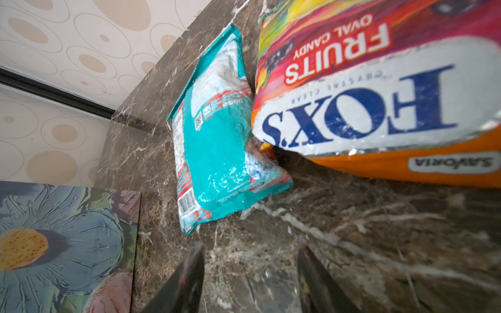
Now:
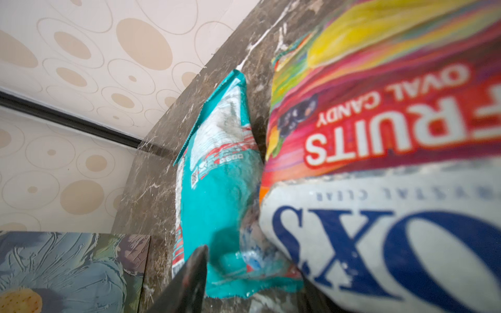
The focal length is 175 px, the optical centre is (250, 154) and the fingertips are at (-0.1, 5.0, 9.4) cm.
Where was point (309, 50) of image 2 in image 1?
[289, 8]
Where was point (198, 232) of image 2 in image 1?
[206, 162]
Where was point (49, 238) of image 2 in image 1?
[42, 188]
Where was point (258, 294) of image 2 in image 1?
[255, 204]
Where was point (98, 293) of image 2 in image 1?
[98, 236]
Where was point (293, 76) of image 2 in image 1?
[277, 29]
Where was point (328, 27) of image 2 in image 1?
out of view
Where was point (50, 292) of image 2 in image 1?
[53, 233]
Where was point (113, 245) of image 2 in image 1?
[107, 198]
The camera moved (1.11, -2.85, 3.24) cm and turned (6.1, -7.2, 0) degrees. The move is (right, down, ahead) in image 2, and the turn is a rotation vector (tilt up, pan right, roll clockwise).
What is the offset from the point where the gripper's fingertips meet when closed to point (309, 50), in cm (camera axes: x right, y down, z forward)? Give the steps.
Same point in image 1: (289, 8)
Lens distortion: small, but non-square pixels can throw off triangulation
Estimated depth ~ 8.5 cm
Right of the camera ~ 2.9 cm
Down from the camera ~ -4.7 cm
Offset = (right, down, depth) - fingertips = (2.9, -4.7, 8.5) - (-0.1, 5.0, 9.4) = (3.0, -9.7, -0.9) cm
If I closed now, would that point be between the fingertips? no
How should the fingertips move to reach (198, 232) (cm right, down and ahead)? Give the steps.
Same point in image 1: (206, 162)
Lens distortion: small, but non-square pixels can throw off triangulation
Estimated depth ~ 10.2 cm
Right of the camera ~ -3.0 cm
Down from the camera ~ 4.2 cm
Offset = (right, down, depth) - fingertips = (-3.0, 4.2, 10.2) - (-0.1, 5.0, 9.4) = (-2.9, -0.8, 0.8) cm
If I closed now, would that point be between the fingertips? maybe
